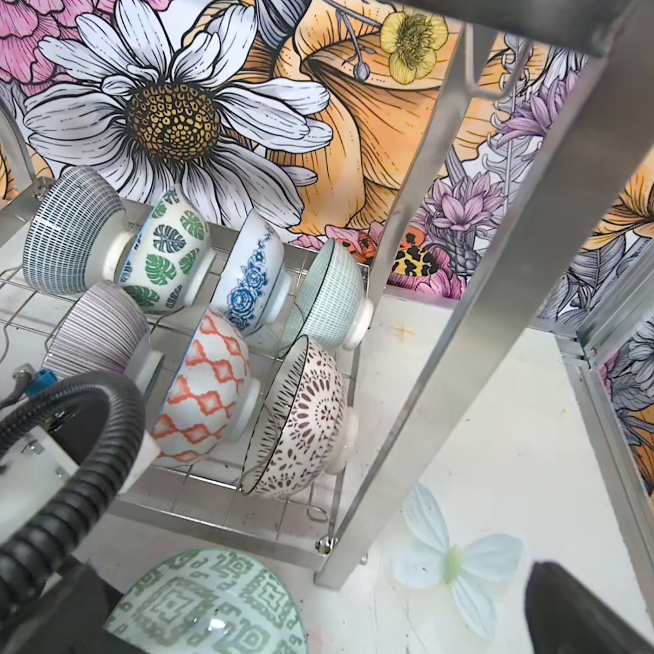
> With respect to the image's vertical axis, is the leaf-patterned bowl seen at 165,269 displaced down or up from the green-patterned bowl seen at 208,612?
up
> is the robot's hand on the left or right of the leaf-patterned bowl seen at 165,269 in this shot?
right
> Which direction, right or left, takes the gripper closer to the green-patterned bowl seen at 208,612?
left
